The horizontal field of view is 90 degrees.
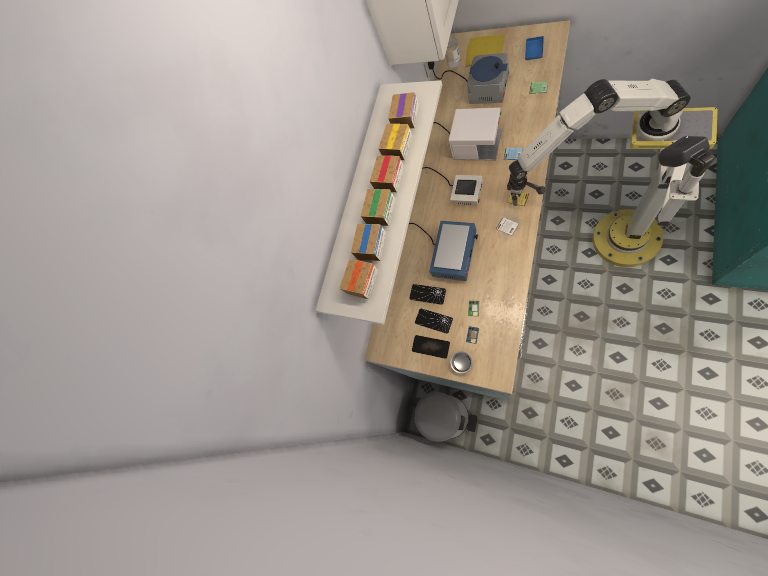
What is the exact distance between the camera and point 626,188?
243.1 cm

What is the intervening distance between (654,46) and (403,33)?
1.412 meters

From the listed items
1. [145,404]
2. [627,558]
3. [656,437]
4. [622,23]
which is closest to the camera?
[145,404]

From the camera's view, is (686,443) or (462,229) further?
(686,443)

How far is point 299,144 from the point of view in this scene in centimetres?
106.9

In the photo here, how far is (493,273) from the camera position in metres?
1.612

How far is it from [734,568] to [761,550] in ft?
1.966

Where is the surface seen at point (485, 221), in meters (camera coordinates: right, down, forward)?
(0.446, -0.292, 1.694)

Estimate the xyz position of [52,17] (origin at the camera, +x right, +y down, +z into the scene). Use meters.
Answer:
(-0.458, -0.374, 0.532)

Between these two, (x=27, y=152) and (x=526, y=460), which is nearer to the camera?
(x=27, y=152)

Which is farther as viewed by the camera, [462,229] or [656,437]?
[656,437]

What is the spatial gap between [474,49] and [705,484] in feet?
8.076

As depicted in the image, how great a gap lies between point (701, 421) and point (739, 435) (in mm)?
156

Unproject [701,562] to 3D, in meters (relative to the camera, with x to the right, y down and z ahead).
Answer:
(0.877, 0.758, 1.064)

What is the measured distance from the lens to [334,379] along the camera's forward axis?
1.456 m

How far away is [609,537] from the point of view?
3.565ft

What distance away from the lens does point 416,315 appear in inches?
65.59

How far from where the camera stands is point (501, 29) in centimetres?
198.5

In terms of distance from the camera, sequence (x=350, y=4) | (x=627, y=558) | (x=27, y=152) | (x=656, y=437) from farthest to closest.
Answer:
1. (x=656, y=437)
2. (x=350, y=4)
3. (x=627, y=558)
4. (x=27, y=152)

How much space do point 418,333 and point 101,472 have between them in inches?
45.95

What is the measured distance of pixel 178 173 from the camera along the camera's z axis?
0.741 meters

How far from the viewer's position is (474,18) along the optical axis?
1992 mm

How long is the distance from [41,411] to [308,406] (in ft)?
2.620
